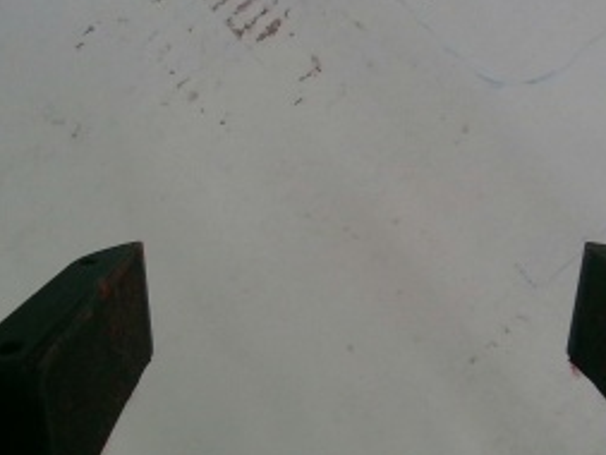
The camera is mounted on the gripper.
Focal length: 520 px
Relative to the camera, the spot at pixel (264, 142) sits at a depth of 12 inches.
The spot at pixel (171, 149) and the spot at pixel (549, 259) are 9 inches apart.
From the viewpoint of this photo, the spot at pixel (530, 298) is 11 inches away.
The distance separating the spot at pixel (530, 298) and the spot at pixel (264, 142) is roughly 7 inches.
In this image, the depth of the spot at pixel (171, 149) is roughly 12 inches.
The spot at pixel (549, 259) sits 11 inches from the camera.
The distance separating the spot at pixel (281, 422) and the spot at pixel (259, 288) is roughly 3 inches.
